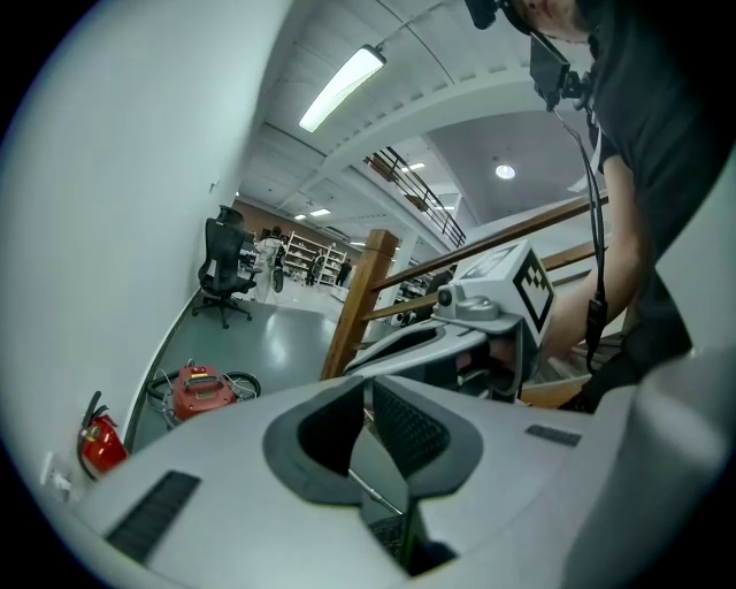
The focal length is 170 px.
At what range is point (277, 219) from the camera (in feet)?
17.371

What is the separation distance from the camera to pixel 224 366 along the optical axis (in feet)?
3.378

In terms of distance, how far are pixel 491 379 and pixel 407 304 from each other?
83.4cm

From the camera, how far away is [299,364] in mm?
1504

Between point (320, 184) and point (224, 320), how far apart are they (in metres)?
3.528

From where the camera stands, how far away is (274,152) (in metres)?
2.537

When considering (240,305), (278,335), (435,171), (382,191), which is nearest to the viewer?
(278,335)

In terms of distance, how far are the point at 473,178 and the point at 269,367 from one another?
20.120 ft

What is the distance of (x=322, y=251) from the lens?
5568 mm

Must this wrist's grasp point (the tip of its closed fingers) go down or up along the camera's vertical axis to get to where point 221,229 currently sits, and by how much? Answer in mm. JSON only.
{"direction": "up", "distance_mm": 638}

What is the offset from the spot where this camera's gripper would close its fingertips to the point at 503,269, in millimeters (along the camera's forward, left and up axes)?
(4, -96, 71)

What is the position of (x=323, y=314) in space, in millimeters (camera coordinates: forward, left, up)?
(3306, 870, -431)

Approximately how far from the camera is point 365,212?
14.611 feet

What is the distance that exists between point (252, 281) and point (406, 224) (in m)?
3.255

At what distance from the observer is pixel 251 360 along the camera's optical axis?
4.080ft

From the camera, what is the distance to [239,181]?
235.8 cm

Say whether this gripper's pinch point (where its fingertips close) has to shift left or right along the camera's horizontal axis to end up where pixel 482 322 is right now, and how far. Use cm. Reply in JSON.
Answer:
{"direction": "right", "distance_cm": 7.6}

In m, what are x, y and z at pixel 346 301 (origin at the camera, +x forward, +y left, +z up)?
(1.221, 0.154, -0.067)

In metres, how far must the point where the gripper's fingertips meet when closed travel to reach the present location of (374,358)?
0.034

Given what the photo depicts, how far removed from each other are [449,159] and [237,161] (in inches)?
183.64

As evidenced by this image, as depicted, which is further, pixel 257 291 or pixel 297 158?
pixel 257 291

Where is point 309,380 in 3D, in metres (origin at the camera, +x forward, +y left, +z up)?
(1.345, 0.497, -0.747)

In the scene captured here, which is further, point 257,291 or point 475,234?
point 257,291

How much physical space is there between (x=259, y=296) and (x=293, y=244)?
3.160 meters

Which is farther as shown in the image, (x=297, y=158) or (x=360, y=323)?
(x=297, y=158)

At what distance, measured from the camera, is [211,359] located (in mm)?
1012

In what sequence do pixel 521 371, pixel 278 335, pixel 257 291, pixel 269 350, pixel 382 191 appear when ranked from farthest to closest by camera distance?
pixel 382 191
pixel 257 291
pixel 278 335
pixel 269 350
pixel 521 371
